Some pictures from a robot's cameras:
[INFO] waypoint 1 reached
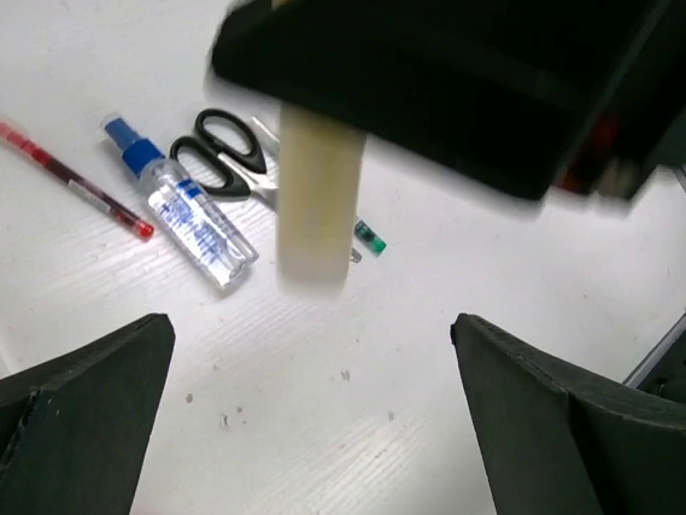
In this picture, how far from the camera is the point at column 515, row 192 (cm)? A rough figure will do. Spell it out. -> ten centimetres
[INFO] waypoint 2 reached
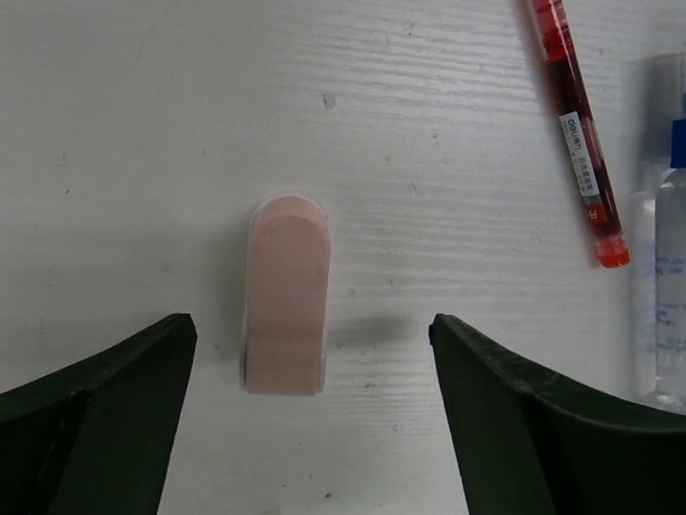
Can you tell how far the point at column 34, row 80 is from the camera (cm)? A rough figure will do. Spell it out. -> fifteen centimetres
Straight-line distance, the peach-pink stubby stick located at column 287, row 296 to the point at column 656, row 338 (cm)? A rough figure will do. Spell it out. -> fourteen centimetres
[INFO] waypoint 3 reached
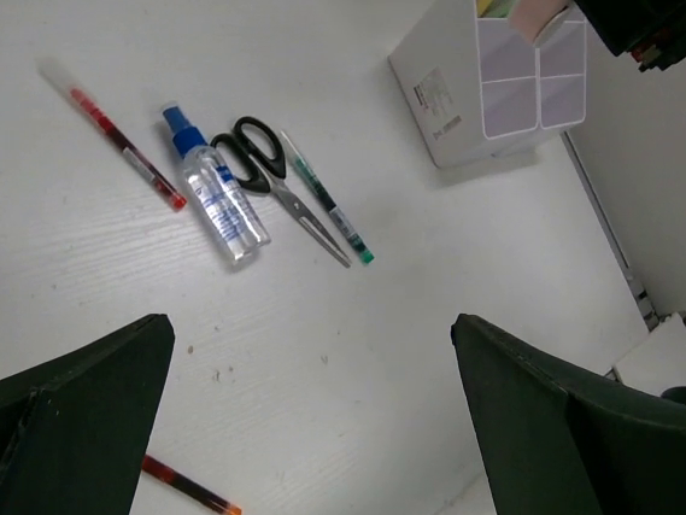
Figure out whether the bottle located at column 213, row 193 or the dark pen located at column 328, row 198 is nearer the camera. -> the bottle
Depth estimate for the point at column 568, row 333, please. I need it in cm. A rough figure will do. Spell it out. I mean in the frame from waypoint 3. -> fifty-five centimetres
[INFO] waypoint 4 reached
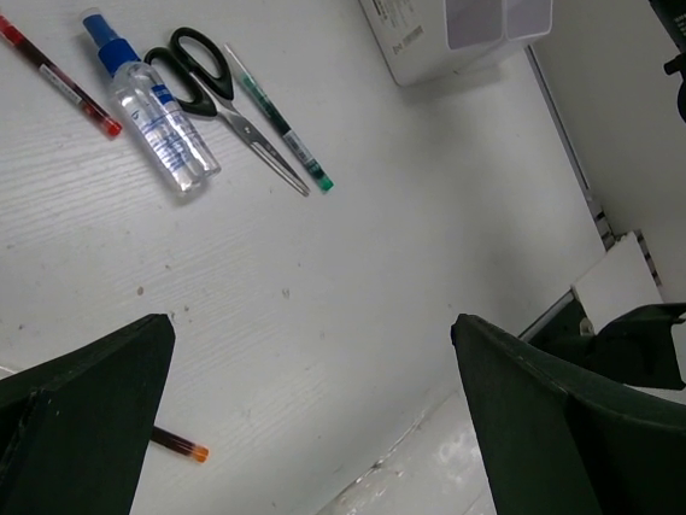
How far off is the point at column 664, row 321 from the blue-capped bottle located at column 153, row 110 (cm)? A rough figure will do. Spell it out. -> forty-three centimetres
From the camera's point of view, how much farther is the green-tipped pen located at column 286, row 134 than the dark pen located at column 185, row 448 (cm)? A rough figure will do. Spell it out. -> nine centimetres
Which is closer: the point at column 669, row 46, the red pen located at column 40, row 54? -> the red pen located at column 40, row 54
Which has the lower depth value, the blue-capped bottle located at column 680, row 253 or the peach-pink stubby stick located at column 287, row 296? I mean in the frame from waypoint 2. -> the peach-pink stubby stick
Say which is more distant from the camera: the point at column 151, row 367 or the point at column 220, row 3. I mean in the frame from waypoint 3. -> the point at column 220, row 3
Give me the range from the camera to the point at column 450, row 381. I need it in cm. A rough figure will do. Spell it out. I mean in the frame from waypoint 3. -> forty-four centimetres
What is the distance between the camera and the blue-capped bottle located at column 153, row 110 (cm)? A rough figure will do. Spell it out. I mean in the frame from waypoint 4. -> thirty-one centimetres
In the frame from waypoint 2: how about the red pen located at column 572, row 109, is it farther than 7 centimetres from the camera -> yes
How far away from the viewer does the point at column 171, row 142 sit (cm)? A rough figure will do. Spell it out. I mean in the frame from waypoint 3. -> thirty-seven centimetres
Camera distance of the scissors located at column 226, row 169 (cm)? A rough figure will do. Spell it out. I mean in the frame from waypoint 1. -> thirty-three centimetres
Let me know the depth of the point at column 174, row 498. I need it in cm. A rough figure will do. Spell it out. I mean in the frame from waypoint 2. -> seventeen centimetres
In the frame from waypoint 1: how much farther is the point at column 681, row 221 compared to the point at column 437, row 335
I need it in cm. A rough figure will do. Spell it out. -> sixteen centimetres
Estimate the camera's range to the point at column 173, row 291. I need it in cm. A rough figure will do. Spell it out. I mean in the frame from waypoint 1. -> thirty-one centimetres
